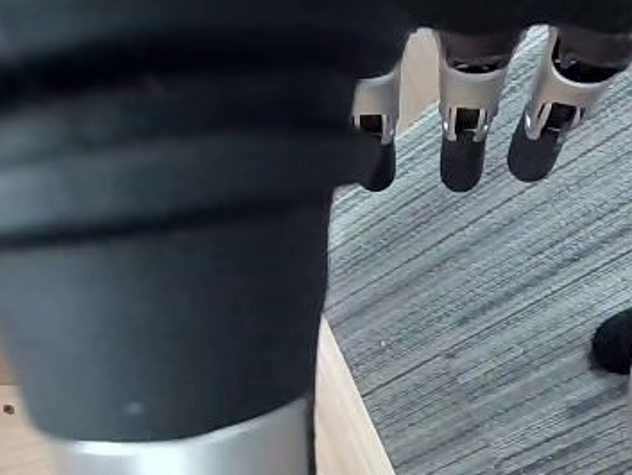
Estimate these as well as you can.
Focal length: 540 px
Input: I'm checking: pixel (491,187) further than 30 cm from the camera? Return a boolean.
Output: true
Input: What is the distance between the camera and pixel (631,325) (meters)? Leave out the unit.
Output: 0.504
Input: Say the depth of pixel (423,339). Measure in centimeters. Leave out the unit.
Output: 63.7
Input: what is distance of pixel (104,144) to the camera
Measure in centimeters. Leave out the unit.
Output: 4.6
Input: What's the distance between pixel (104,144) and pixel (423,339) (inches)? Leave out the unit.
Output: 24.5
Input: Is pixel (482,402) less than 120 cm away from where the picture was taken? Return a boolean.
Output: true
